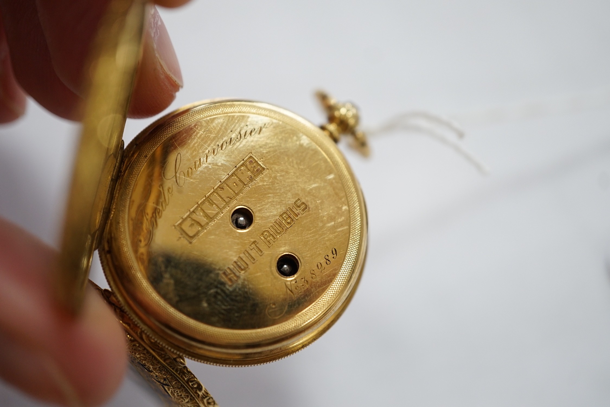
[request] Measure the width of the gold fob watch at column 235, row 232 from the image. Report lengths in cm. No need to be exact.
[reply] 4
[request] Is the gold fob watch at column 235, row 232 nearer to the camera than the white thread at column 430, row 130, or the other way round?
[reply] gold fob watch
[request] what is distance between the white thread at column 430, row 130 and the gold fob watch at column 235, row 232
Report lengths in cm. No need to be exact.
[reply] 5
